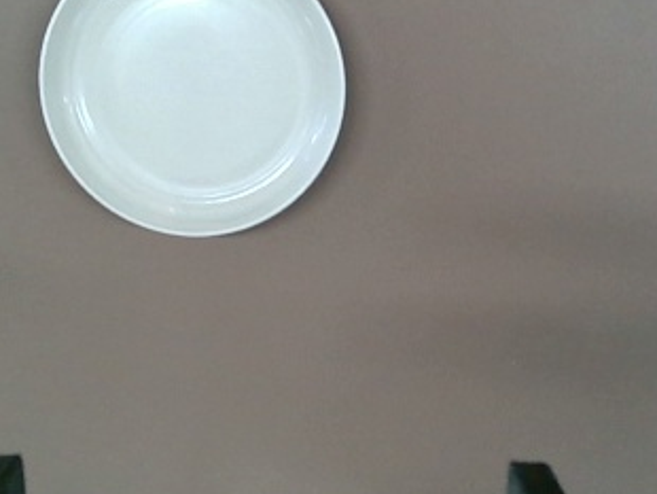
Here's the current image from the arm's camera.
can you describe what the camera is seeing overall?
a round, shiny white plate sits empty on a plain brownish-grey surface, partly cut off by the top of the view. two dark gripper tips poke in at the bottom edge. the rest of the surface is bare, with some soft shadows on the right.
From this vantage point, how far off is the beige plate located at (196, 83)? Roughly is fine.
545 millimetres
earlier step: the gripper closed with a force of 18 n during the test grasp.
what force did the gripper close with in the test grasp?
it closed with a force of 18 n.
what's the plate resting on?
the plate is on a plain brownish-grey surface.
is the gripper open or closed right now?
it's open, with its two dark tips spread well apart.
